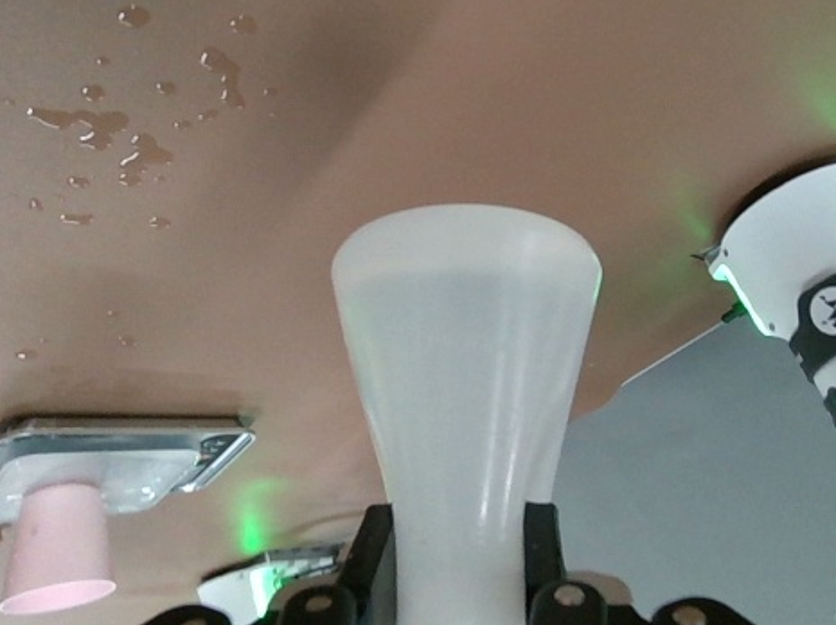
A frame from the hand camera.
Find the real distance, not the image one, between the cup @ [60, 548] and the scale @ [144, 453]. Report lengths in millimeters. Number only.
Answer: 88
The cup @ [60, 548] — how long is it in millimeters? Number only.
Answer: 96
